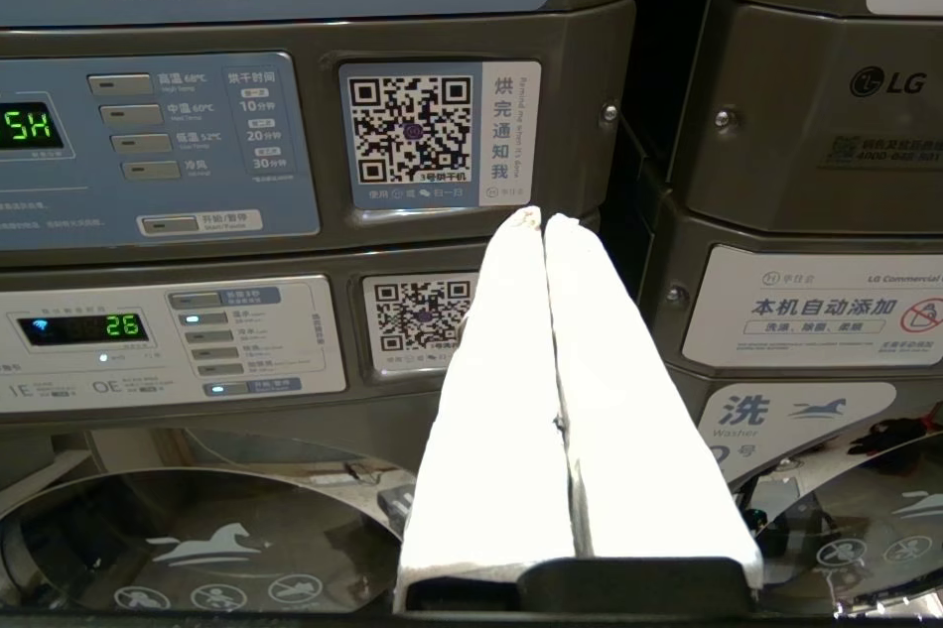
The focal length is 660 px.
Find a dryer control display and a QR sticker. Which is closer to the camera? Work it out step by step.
Dryer control display: pixel (73, 348), depth ≈ 40.9 cm
QR sticker: pixel (414, 108), depth ≈ 33.1 cm
Depths: 33.1 < 40.9
Closer: QR sticker
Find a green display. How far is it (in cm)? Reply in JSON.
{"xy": [12, 125], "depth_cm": 31.1}
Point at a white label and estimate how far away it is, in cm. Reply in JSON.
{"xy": [793, 312], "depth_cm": 44.4}
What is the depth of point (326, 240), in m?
0.372
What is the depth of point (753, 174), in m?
0.379
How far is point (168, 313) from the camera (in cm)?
39.3
